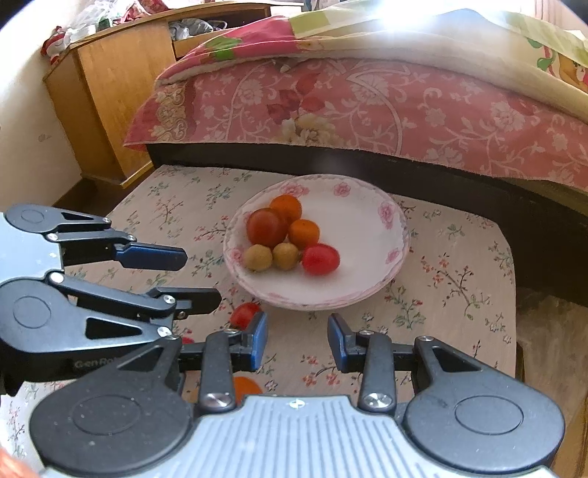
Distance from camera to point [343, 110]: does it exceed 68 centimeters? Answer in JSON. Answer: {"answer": false}
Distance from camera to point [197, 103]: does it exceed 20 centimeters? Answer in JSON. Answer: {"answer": true}
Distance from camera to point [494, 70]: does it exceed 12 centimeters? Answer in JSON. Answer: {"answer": true}
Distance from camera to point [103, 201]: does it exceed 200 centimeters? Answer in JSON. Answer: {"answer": false}
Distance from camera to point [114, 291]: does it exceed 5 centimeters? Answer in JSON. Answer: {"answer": true}
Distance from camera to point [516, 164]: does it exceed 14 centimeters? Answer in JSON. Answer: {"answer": true}
